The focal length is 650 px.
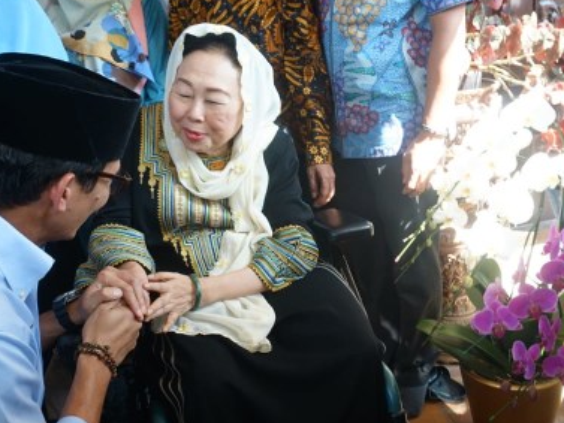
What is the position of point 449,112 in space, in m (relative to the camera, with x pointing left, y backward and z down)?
(-0.45, -1.76, -0.27)

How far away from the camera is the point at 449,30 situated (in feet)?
5.64

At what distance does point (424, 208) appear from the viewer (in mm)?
1986

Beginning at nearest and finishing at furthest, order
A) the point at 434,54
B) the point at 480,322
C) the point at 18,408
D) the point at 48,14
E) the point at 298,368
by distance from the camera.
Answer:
the point at 18,408 → the point at 480,322 → the point at 298,368 → the point at 434,54 → the point at 48,14

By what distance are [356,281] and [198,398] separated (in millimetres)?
780

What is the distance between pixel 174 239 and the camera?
1705mm

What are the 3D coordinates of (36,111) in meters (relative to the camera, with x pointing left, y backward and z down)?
(0.40, -1.06, -0.16)

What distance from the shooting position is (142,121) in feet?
5.77

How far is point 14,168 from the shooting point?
3.50 feet

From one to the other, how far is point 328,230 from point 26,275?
805mm

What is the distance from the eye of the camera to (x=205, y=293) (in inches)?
62.1

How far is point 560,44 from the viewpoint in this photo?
64.9 inches

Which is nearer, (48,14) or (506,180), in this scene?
(506,180)

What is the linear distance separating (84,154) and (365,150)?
3.18ft

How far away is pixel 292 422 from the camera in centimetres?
147

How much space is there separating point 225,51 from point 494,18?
3.77 feet

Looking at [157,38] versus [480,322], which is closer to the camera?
[480,322]

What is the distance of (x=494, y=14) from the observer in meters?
2.41

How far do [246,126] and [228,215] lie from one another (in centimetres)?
24

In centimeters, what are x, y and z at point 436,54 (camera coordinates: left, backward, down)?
(-42, -175, -42)

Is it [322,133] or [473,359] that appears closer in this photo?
[473,359]

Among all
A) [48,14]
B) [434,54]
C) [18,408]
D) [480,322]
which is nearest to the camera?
[18,408]

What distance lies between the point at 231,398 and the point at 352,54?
0.98m
